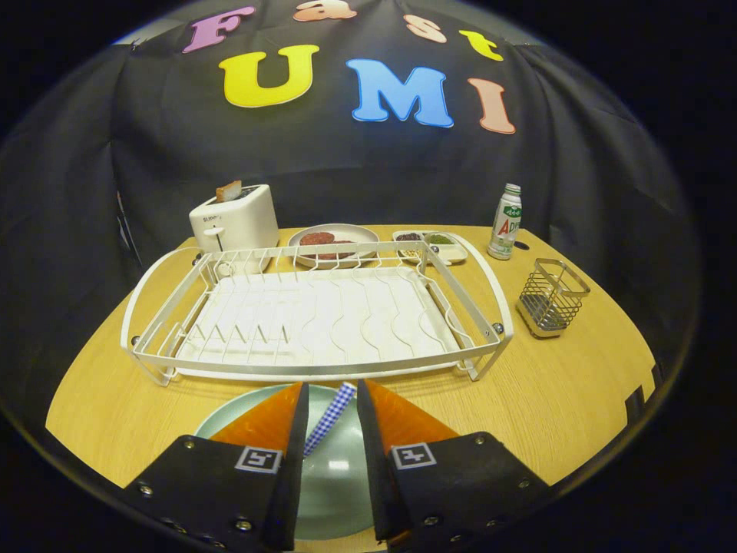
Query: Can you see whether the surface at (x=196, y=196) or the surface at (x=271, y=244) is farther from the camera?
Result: Farther: the surface at (x=196, y=196)
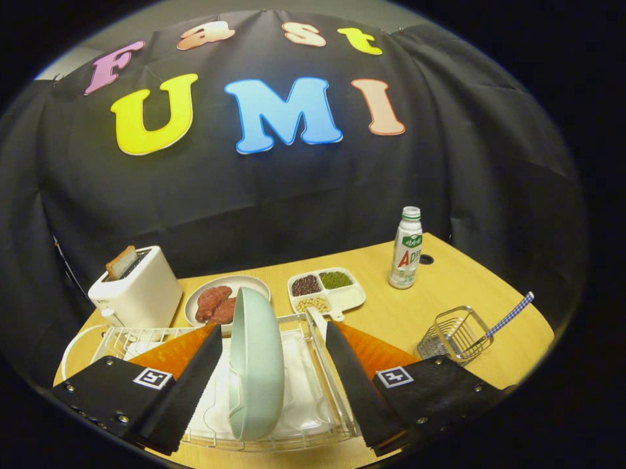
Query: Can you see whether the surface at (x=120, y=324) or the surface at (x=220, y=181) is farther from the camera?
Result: Farther: the surface at (x=220, y=181)
